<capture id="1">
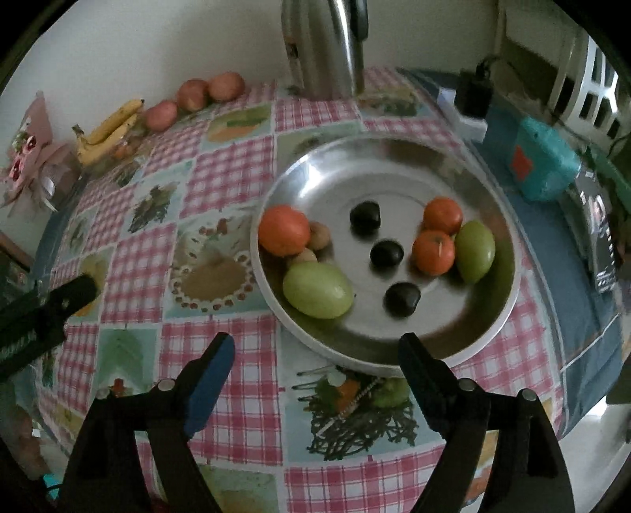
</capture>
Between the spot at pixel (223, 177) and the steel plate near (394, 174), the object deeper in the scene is the spot at pixel (223, 177).
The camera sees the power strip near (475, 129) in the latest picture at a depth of 238 mm.
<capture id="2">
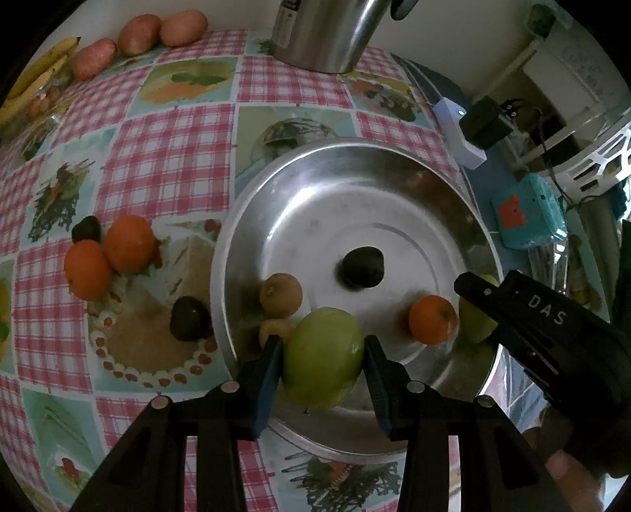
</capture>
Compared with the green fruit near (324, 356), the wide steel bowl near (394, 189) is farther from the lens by 95 mm.
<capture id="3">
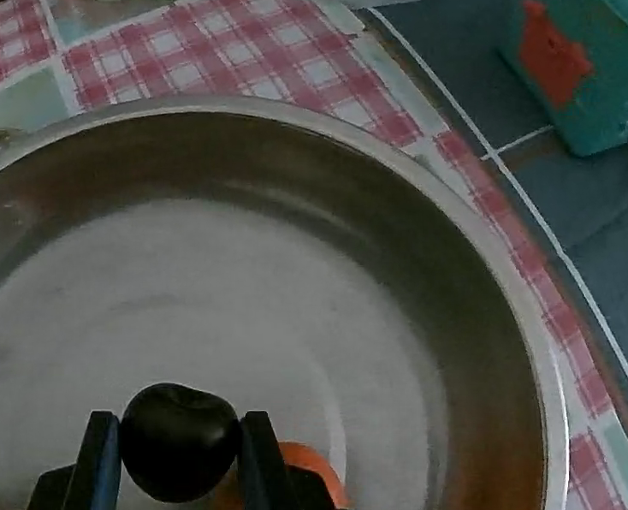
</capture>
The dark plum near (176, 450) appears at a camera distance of 106 mm.
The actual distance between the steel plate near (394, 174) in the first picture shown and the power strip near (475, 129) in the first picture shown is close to 166 mm.
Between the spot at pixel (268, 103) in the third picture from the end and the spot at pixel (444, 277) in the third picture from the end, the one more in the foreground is the spot at pixel (444, 277) in the third picture from the end.
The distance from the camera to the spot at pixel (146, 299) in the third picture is 174 mm.
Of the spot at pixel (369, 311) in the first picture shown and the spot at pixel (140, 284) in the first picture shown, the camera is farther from the spot at pixel (140, 284) in the first picture shown.
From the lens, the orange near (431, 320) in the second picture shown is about 152 mm away.
